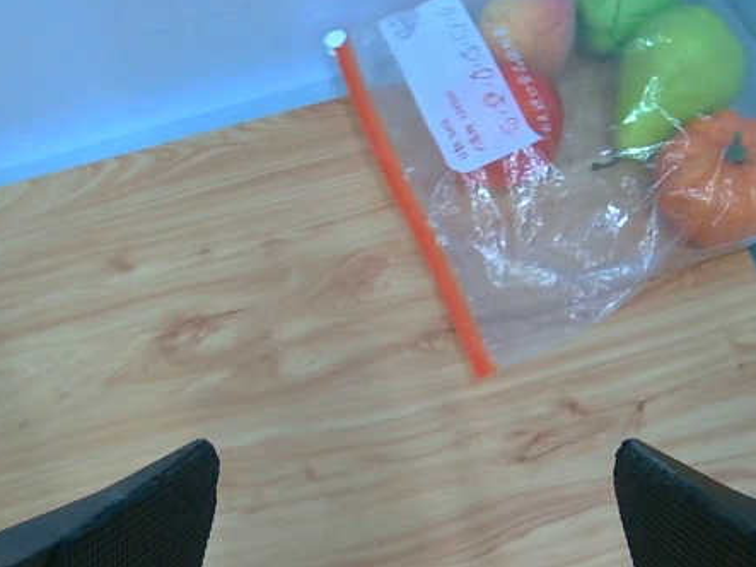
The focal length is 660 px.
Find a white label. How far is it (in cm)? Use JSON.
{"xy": [468, 105], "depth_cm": 38.7}
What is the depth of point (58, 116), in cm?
45.2
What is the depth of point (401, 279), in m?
0.427
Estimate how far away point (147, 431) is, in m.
0.405
